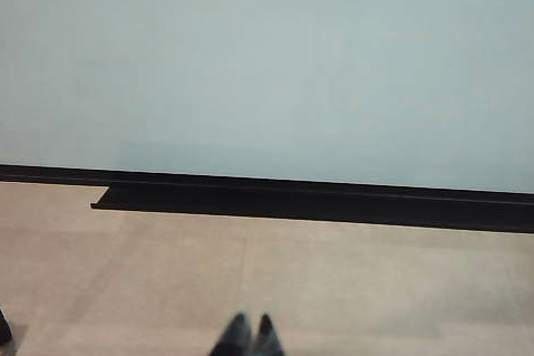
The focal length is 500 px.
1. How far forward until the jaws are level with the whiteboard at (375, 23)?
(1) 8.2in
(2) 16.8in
2
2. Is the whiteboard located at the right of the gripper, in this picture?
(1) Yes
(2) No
1
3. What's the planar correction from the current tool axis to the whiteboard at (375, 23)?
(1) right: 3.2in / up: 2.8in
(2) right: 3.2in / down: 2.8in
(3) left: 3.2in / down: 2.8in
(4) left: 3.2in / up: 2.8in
2
